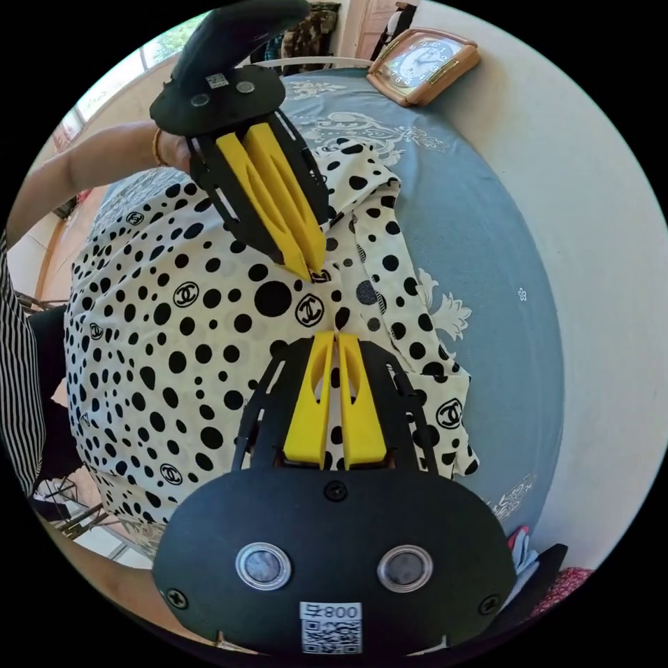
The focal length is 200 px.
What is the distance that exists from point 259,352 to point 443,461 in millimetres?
243

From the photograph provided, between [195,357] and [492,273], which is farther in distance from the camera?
[492,273]

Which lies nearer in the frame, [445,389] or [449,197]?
[445,389]

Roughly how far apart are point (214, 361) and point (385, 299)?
0.206 meters

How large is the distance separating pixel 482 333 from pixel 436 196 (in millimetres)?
230

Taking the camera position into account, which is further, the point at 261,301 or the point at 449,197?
the point at 449,197

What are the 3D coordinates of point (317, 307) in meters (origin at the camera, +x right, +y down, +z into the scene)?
(-0.018, -0.029, 0.211)

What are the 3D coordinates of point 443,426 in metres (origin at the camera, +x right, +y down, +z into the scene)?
(0.125, 0.104, 0.186)

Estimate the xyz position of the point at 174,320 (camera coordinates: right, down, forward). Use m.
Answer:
(-0.200, -0.018, 0.198)

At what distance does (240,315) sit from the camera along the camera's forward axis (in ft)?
0.677

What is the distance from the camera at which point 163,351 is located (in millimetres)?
189

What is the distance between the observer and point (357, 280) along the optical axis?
219mm

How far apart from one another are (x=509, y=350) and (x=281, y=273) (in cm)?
33.7

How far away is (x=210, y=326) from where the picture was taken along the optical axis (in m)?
0.201

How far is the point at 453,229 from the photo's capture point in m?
0.242

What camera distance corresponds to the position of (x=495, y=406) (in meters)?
0.211

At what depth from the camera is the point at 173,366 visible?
188 mm

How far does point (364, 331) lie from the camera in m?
0.210

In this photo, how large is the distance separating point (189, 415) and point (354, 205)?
0.329m

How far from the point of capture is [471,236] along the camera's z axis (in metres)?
0.243

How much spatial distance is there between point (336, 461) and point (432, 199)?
1.290 ft
